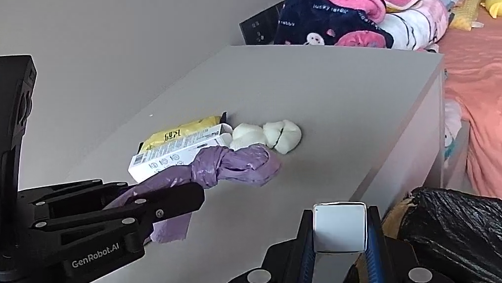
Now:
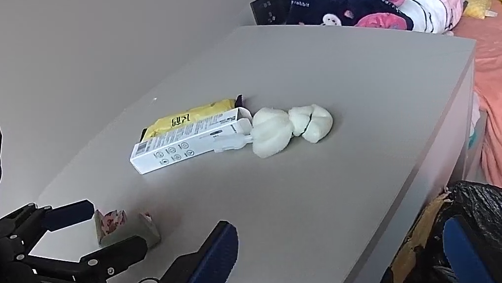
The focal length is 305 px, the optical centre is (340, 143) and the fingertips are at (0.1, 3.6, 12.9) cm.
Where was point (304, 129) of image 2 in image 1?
[276, 142]
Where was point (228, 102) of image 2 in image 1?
[214, 118]
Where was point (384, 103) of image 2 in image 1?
[349, 117]
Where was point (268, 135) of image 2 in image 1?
[245, 147]
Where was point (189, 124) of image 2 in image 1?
[180, 138]
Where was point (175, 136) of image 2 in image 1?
[167, 149]
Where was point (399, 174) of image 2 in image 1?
[355, 180]
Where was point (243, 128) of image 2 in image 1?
[225, 141]
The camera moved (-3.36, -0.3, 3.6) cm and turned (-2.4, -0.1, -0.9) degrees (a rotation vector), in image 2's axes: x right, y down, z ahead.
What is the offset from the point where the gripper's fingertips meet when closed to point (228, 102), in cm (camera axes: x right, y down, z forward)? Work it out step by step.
In image 1: (214, 118)
Lens distortion: too large to triangulate
Estimated depth ≈ 32.9 cm
Right of the camera ≈ -12.7 cm
Down from the camera ≈ -4.7 cm
Offset = (right, down, depth) − fingertips = (-12.7, -4.7, 32.9) − (0.1, 3.6, 12.9) = (-12.8, -8.3, 20.0) cm
Between the fingers? no
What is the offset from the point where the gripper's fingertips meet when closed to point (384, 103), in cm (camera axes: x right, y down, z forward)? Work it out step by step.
In image 1: (349, 117)
Lens distortion: small
Corrected for the turn = (349, 117) rotated by (2.4, 0.1, 0.9) degrees = (350, 104)
Parallax in x = 350 − 384 = -34 px
Pixels from centre = 350 − 340 = 10 px
Depth = (focal length × move right − pixels from centre × move ahead) ÷ parallax = (305 × (-3.36) − 10 × 3.6) ÷ (-34) = (-1024.8 − 36) ÷ (-34) = -1060.8 ÷ (-34) = 31.2 cm
Right of the camera = (x − centre x) × depth ÷ focal length = (384 − 340) × 31.2 ÷ 305 = 4.5 cm
Down from the camera = (y − centre y) × depth ÷ focal length = (103 − 143) × 31.2 ÷ 305 = -4.1 cm
Offset = (right, down, depth) − fingertips = (4.5, -4.1, 31.2) − (0.1, 3.6, 12.9) = (4.4, -7.7, 18.3) cm
Between the fingers? no
